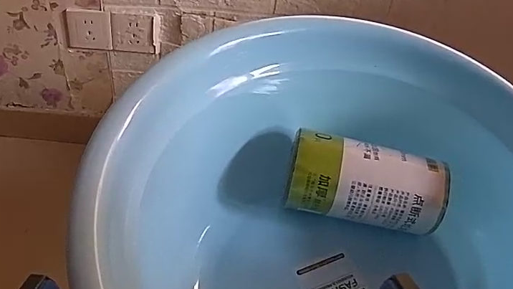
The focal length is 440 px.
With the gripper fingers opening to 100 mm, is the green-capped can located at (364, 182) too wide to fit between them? no
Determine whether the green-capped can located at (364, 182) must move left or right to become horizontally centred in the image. left
